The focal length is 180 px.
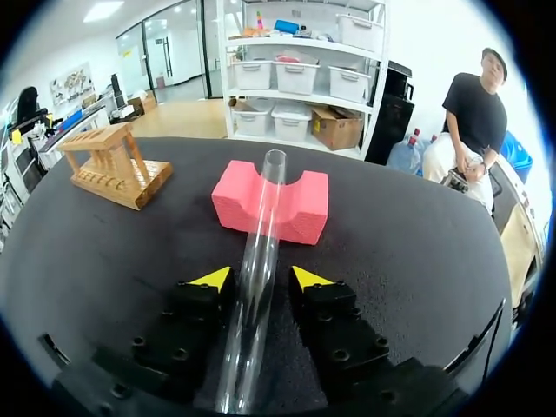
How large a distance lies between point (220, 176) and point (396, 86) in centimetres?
170.5

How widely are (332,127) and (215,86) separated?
9.190 feet

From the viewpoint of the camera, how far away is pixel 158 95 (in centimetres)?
335.8

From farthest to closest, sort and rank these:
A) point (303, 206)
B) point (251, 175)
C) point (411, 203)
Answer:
point (411, 203)
point (251, 175)
point (303, 206)

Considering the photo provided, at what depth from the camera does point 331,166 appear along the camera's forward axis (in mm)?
212

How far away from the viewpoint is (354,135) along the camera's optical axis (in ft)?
4.278

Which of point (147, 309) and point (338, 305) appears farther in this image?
point (147, 309)

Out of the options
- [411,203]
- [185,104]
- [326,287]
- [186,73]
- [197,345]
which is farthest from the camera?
[186,73]

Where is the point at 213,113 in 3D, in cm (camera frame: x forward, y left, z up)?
(243.0, 79.9, 132.8)

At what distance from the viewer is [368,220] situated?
0.155 m

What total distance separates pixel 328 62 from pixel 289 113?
66.0 centimetres

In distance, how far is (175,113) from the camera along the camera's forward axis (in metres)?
2.601

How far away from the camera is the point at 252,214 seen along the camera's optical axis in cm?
13.0

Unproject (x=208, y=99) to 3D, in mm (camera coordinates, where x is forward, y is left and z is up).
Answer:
(3001, 1110, 1975)

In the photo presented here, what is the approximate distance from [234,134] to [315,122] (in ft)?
2.321

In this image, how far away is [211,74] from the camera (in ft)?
8.996

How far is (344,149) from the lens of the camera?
1.389m

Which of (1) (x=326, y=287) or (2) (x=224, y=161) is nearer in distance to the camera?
(1) (x=326, y=287)

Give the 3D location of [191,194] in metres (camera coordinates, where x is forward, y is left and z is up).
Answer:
(0.178, 0.077, 0.009)

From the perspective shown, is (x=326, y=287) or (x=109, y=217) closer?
(x=326, y=287)

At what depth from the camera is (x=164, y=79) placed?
11.167ft

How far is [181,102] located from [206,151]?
3.832 meters

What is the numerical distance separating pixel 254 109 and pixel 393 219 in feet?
4.836
